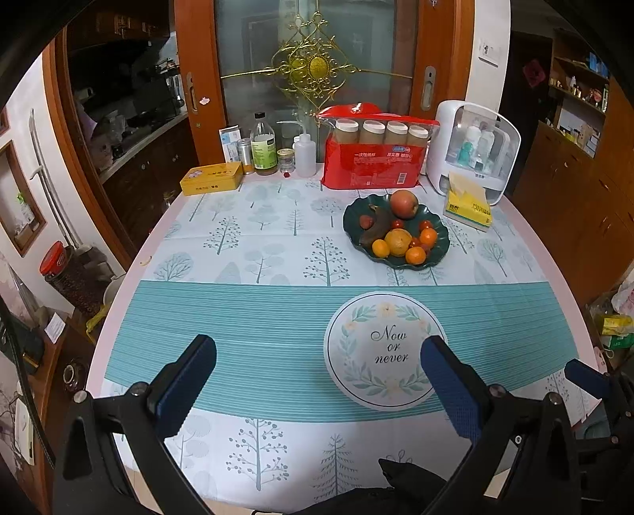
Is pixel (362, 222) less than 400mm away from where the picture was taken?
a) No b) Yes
a
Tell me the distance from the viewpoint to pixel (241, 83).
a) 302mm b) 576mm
b
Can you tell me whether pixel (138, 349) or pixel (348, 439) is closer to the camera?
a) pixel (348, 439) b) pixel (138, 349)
a
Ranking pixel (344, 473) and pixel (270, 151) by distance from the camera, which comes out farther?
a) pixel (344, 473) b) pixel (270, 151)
b
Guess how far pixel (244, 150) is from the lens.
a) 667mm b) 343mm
a
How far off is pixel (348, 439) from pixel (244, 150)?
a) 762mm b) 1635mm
a
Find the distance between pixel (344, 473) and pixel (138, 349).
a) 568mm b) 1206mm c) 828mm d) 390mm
d
